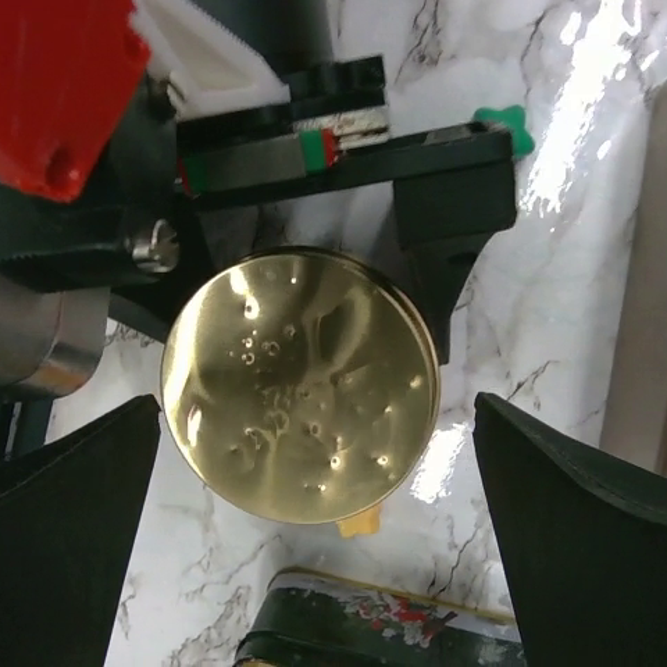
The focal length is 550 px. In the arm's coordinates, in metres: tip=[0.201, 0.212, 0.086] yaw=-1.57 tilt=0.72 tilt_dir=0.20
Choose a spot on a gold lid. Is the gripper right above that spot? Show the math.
Gold lid: pixel (302, 374)
Where the gripper would land: (320, 398)
Offset right in the image ≈ -0.006 m
Offset up in the image ≈ 0.007 m
Image right, in the arm's axes = (cos(yaw), sin(yaw)) = (cos(-1.57), sin(-1.57)) = (0.001, -1.000)
Image up, in the arm's axes = (-sin(yaw), cos(yaw)) = (1.000, 0.001)
Move = offset right · image right + offset up · image up = -0.006 · (0.001, -1.000) + 0.007 · (1.000, 0.001) = (0.007, 0.006) m
Target = tip + move = (0.201, 0.212) + (0.007, 0.006) = (0.208, 0.218) m
Length of the move = √(0.007² + 0.006²) = 0.009 m
Lined up (within 0.02 m)? 0.009 < 0.02, so yes
